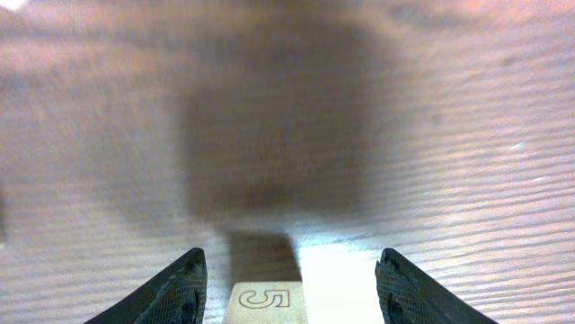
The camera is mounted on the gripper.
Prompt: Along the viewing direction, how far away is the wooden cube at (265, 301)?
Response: It's about 109 millimeters away.

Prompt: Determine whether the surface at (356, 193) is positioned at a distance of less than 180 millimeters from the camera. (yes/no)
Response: yes

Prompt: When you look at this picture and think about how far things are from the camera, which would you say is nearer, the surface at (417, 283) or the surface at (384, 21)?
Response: The surface at (417, 283) is closer to the camera.

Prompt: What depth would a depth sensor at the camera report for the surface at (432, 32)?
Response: Around 119 millimeters.

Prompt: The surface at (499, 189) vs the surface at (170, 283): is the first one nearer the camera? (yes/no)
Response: no

